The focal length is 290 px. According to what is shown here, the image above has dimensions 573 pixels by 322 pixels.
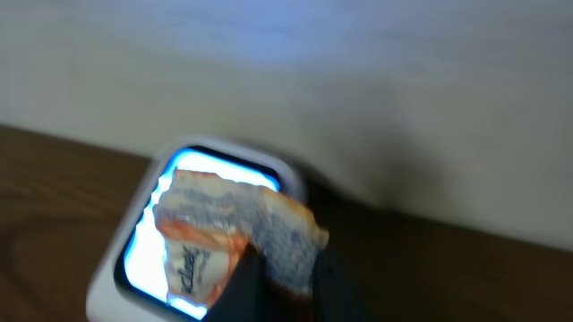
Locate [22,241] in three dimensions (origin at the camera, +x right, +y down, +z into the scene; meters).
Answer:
(-0.207, 0.065, 0.228)

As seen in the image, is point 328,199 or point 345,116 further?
point 328,199

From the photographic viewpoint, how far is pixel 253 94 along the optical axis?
18.6cm

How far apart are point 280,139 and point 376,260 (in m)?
0.11

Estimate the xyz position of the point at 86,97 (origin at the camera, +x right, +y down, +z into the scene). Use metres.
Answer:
(-0.157, -0.050, 0.230)

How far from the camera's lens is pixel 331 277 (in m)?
0.07

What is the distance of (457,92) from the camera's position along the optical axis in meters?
0.15

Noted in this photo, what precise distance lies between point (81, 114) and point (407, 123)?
26.0 centimetres

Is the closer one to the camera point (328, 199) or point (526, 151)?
point (526, 151)

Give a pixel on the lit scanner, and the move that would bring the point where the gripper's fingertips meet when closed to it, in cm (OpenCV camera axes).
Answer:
(134, 259), offset (-7.6, 1.6, 5.3)

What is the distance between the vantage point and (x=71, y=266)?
215 mm

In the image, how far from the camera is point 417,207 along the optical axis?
230mm

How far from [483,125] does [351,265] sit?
0.408ft

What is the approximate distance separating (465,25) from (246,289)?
14.0 centimetres

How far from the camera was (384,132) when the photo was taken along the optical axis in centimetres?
18.4

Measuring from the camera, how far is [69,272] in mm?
212

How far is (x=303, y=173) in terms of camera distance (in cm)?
23.3

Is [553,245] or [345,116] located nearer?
[345,116]
